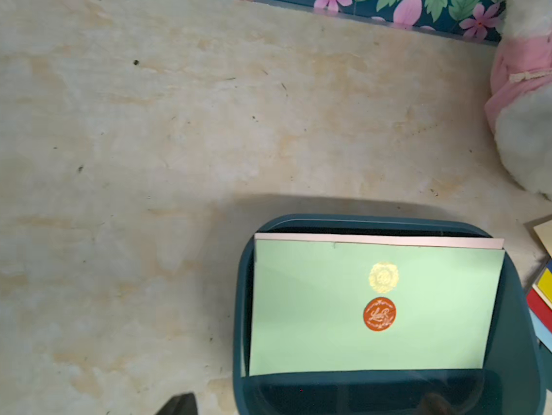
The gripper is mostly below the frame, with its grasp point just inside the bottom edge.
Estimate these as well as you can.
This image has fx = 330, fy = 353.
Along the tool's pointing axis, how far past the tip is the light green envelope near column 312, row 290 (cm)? 14.2
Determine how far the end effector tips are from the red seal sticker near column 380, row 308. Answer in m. 0.181
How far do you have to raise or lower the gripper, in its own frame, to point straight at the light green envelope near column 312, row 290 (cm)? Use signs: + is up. -6.8
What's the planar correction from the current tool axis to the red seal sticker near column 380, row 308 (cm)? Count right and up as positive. 5.6, -8.9
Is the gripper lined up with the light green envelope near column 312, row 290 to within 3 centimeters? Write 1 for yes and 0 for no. 0
